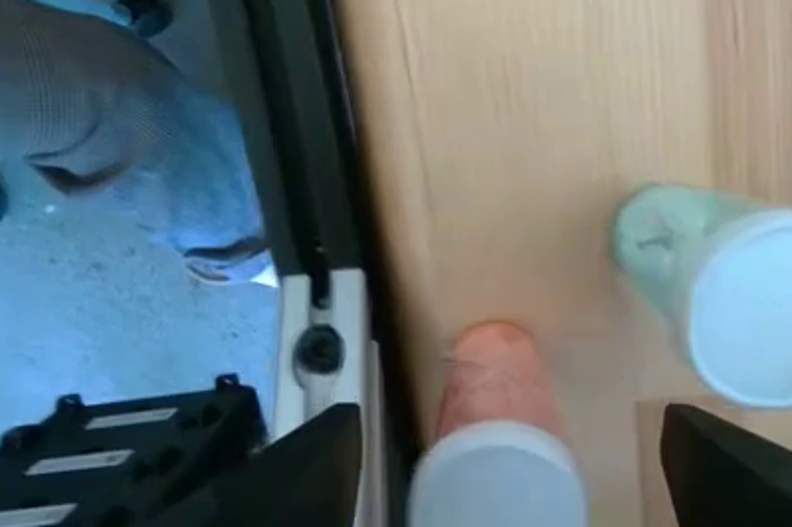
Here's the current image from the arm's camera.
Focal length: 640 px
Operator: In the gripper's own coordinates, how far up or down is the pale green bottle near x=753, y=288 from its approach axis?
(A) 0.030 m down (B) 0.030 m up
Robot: (B)
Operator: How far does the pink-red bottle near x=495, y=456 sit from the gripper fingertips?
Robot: 0.013 m
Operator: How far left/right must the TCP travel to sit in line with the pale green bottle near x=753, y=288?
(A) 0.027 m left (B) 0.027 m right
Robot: (B)
